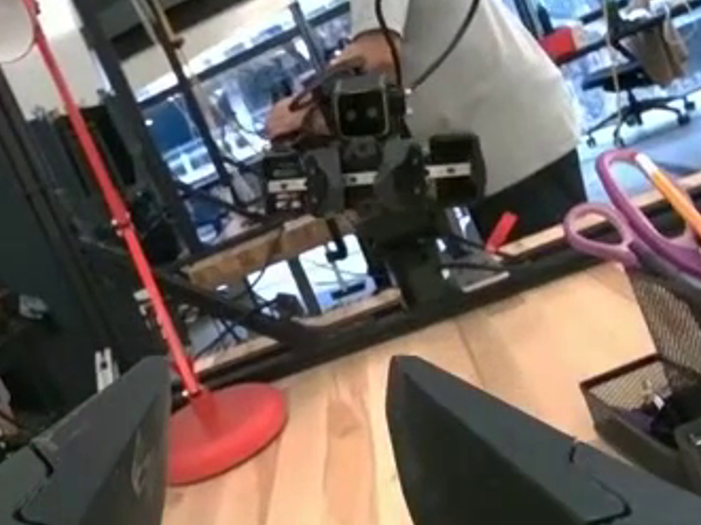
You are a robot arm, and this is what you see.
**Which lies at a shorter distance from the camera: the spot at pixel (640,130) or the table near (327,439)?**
table near (327,439)

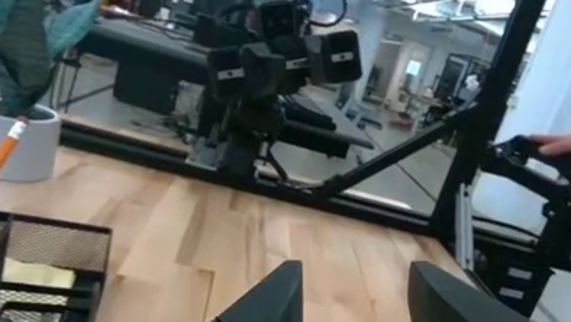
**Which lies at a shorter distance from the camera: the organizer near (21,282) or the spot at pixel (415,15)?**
organizer near (21,282)

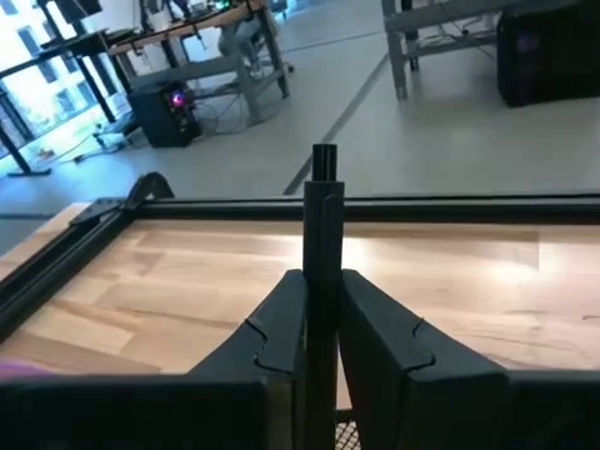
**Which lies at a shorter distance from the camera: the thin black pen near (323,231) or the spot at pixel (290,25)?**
thin black pen near (323,231)

